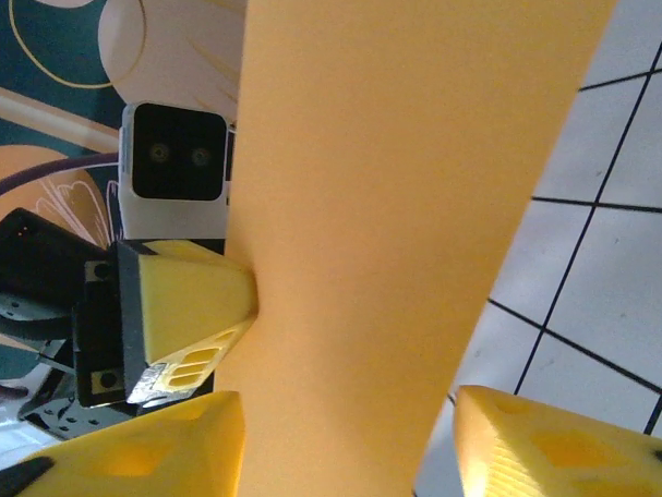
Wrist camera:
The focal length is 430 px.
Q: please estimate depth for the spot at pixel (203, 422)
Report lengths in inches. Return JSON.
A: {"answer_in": 2.9}
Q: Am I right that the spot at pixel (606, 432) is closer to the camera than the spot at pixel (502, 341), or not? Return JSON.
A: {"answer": true}
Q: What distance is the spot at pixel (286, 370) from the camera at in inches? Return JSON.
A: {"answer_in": 4.7}
